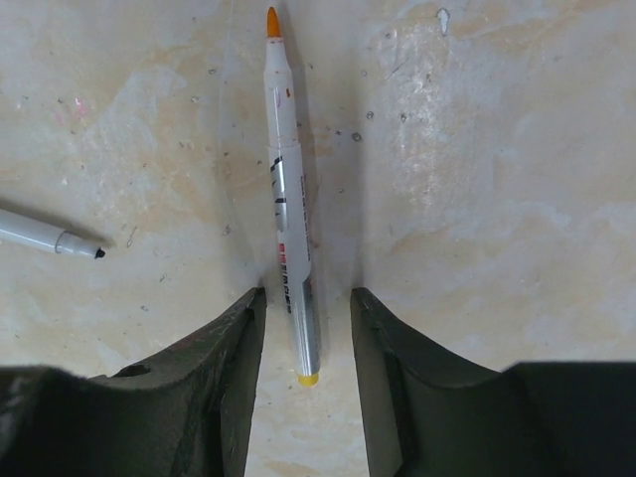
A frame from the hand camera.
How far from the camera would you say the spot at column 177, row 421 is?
54 millimetres.
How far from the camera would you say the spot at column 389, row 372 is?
74 millimetres.
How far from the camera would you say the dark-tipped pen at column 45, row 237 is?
131 millimetres.
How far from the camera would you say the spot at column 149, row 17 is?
106 millimetres.
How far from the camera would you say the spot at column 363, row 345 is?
108 millimetres.
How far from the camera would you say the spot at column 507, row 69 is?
113 millimetres.
